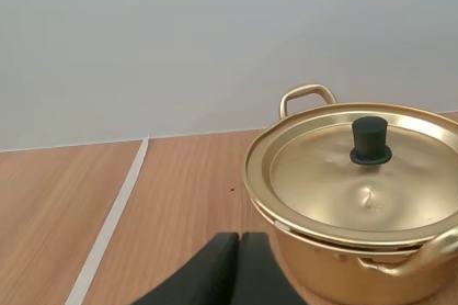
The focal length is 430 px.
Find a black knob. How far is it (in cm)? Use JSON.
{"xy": [370, 150], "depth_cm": 27.3}
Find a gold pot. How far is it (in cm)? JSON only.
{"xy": [375, 201], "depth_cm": 25.0}
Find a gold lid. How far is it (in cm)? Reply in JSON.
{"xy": [441, 179], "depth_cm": 26.4}
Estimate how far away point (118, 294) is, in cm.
29.8
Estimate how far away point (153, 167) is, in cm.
44.5
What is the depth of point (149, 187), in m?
0.413
